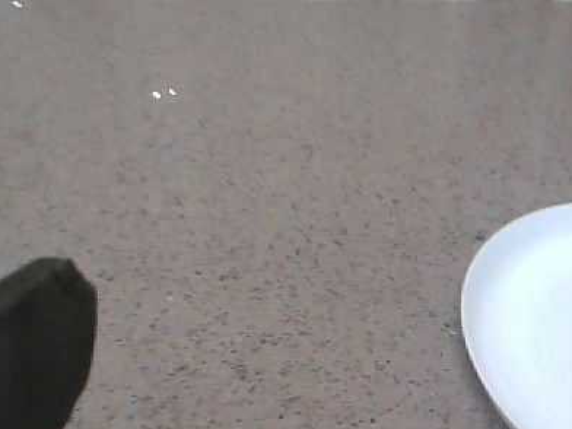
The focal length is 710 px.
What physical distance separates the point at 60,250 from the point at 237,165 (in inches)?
4.70

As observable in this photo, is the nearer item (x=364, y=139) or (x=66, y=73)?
(x=364, y=139)

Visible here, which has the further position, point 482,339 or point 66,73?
point 66,73

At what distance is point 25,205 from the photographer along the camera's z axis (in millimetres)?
448

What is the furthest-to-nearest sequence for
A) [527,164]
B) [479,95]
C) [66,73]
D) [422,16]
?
[422,16], [66,73], [479,95], [527,164]

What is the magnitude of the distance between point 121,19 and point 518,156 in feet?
1.225

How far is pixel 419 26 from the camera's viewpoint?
62.4cm

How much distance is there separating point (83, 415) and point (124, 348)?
0.038 m

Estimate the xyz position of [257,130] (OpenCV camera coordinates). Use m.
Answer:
(-0.020, -0.059, 0.502)

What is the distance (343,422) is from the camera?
326 millimetres

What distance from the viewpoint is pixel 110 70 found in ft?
1.872

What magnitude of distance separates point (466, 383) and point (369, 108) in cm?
24.0

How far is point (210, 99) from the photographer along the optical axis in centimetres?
53.3

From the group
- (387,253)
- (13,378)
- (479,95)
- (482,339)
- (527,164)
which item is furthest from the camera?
(479,95)

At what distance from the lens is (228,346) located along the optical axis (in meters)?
0.360

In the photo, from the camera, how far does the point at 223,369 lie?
0.350 meters

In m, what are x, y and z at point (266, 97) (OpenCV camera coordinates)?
(-0.015, -0.088, 0.535)

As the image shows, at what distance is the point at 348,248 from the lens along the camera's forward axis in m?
0.408

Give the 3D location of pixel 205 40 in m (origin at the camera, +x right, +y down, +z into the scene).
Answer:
(-0.069, -0.149, 0.610)

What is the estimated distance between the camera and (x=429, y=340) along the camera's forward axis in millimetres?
359

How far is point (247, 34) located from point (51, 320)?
550mm

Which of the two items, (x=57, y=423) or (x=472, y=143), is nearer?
(x=57, y=423)

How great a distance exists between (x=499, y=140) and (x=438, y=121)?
0.046 meters
